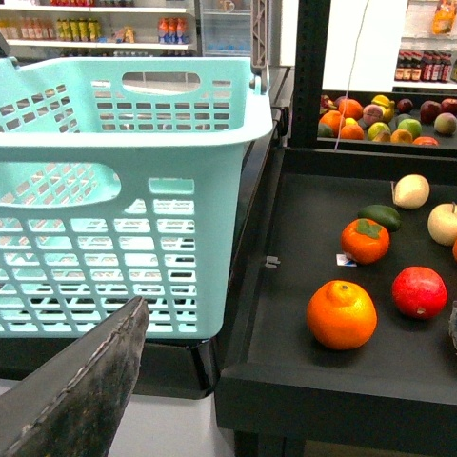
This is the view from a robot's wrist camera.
(1) Which horizontal direction does the orange at (x=340, y=313) take toward the basket at (x=82, y=223) in this image, right or left?
Solution: left
(2) Is the orange at (x=340, y=313) too big across to fit between gripper fingers set to 6in? Return a boolean.
Solution: False
(3) In the image, to move the orange at (x=340, y=313) to the basket at (x=82, y=223), is the direction down or up?
Solution: up
(4) Using the orange at (x=340, y=313) as the baseline, is the basket at (x=82, y=223) farther from the camera or closer to it?
Solution: closer
